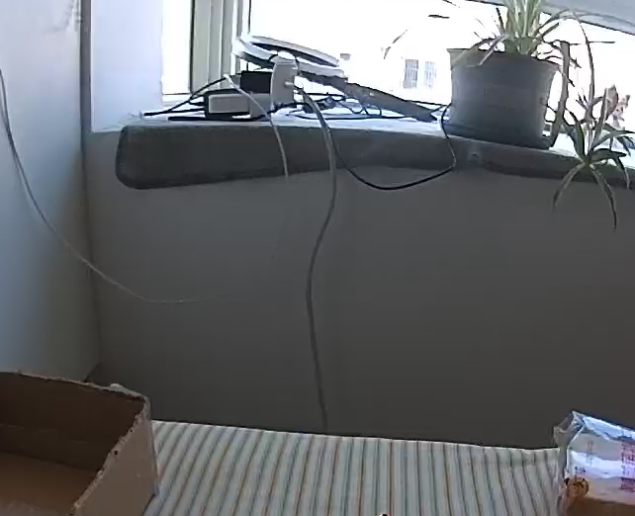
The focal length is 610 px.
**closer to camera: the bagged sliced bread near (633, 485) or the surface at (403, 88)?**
The bagged sliced bread near (633, 485), it seems.

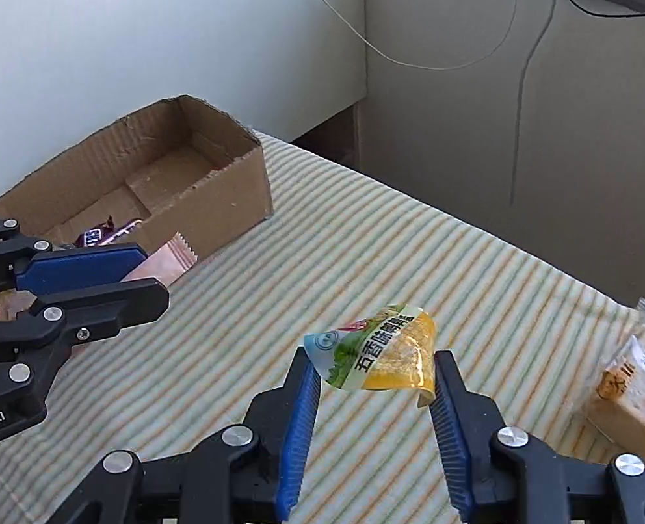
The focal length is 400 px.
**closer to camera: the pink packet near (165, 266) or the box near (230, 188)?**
The pink packet, it seems.

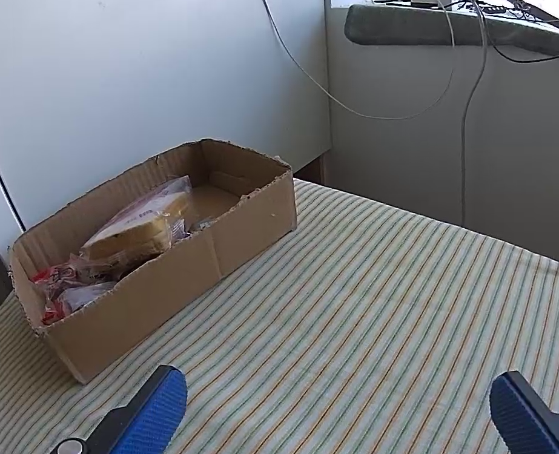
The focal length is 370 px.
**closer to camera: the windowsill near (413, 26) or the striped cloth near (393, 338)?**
The striped cloth, it seems.

